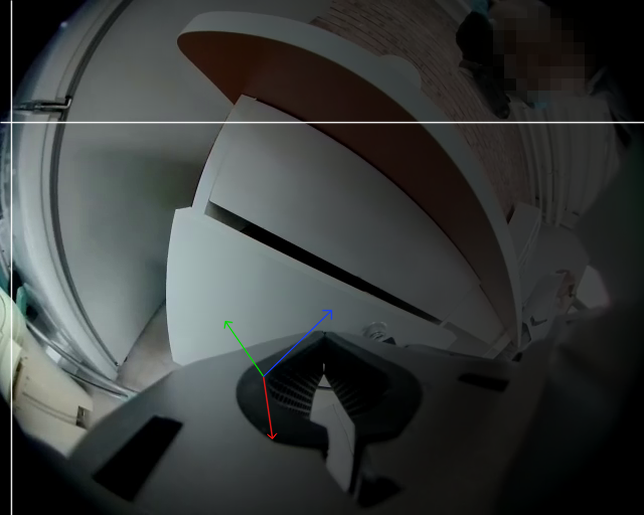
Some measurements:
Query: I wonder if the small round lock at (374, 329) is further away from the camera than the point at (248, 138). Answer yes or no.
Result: Yes.
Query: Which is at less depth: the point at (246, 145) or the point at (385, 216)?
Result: The point at (246, 145).
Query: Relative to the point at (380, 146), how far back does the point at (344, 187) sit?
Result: Approx. 3 cm.
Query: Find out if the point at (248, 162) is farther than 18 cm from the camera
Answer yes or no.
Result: No.
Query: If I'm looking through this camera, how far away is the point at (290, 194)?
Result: Approx. 10 cm.
